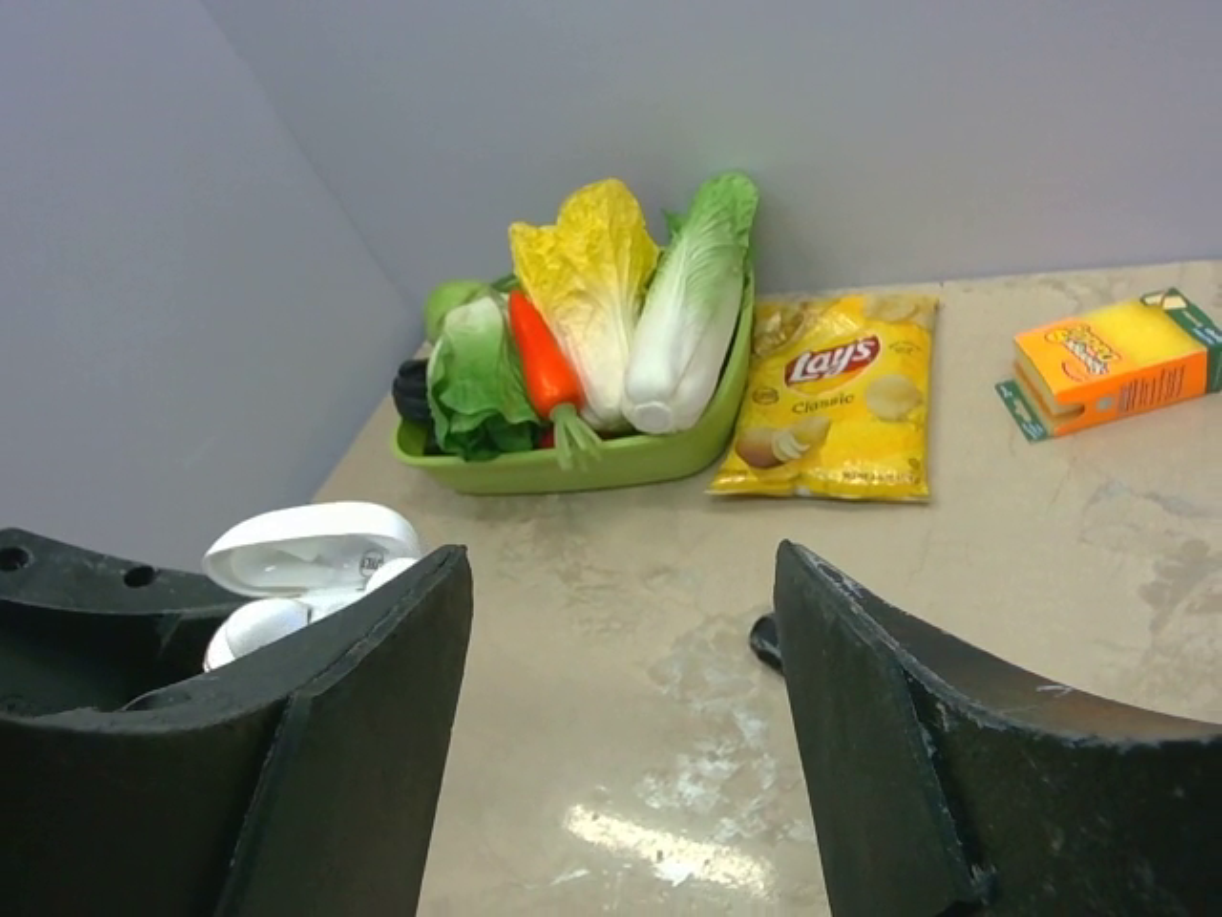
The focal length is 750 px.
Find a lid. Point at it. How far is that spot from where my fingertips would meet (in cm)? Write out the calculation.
Where the fingertips would meet: at (618, 560), depth ≈ 14.9 cm
Lid: at (329, 545), depth ≈ 17.3 cm
Ahead = object depth - fingertip depth = 17.3 - 14.9 = 2.4 cm
Right of the fingertips ≈ -6.7 cm
Down from the fingertips ≈ 0.0 cm
Total distance = √(ahead² + right² + down²) = √(2.4² + (-6.7)² + 0.0²) = 7.1 cm
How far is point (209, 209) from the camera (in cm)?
78.0
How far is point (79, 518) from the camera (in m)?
0.684
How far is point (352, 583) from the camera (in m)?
0.178
